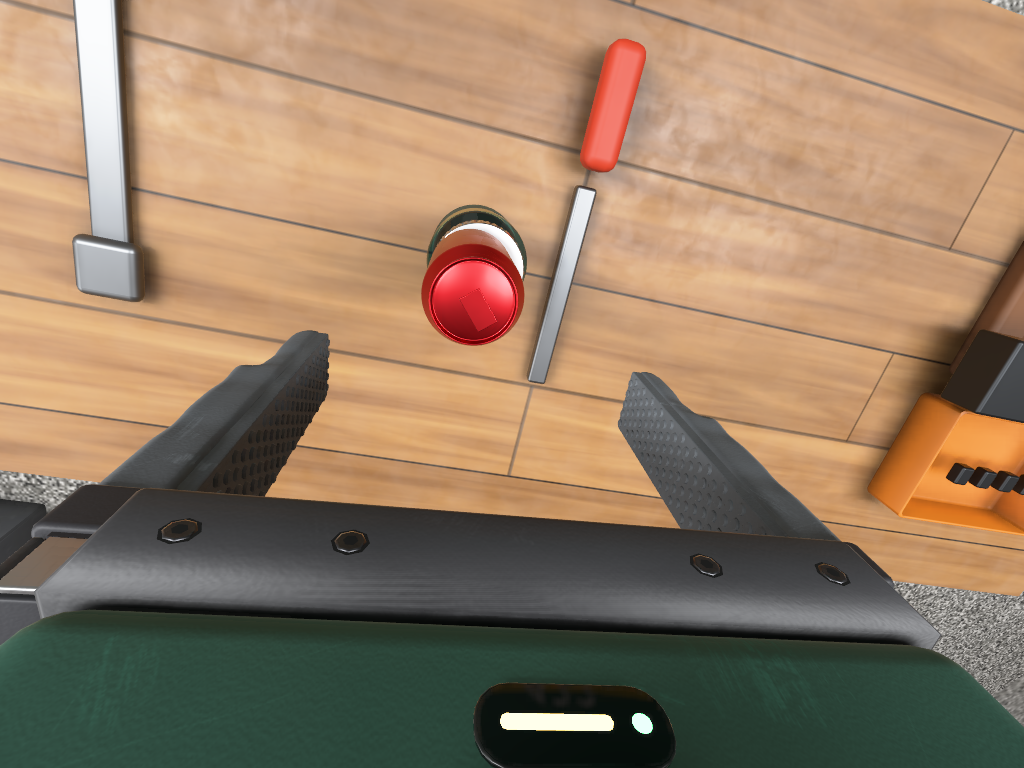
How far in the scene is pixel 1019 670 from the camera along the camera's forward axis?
2.33 metres

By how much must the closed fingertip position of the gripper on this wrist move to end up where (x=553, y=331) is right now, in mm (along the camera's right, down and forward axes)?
(57, -58, 373)

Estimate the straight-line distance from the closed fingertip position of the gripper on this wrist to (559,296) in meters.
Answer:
0.38

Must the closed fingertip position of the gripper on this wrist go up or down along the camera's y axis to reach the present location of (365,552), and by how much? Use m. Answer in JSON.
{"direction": "down", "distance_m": 0.022}

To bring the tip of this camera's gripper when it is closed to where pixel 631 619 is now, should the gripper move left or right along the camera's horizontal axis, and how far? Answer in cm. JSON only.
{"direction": "right", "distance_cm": 2.6}

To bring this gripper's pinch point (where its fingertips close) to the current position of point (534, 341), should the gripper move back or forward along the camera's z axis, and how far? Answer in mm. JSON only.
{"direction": "forward", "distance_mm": 395}

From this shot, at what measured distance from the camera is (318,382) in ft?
0.54

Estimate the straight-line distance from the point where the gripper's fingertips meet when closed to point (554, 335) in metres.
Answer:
0.38

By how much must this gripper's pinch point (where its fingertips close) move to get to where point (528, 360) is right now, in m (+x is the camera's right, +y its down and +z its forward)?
(0.030, -0.027, 0.403)

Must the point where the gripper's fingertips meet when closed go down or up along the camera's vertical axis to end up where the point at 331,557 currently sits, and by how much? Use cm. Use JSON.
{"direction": "down", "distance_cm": 2.2}

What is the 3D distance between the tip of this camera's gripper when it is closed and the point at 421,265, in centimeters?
38.2

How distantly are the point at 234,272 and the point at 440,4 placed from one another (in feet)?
1.07

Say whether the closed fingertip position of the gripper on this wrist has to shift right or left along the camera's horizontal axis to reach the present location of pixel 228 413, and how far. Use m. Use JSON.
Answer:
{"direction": "left", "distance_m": 0.052}

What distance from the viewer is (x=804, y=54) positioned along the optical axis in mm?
490

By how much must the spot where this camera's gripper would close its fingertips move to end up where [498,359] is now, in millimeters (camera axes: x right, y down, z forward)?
(-5, -28, 399)

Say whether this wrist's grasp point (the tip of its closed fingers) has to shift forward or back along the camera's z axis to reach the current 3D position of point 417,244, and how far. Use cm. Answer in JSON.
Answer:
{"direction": "forward", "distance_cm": 34.1}

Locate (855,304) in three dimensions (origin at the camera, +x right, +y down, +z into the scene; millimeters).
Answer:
(414, -96, 599)

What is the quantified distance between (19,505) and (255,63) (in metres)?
1.77

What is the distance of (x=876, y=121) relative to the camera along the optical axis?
1.707ft
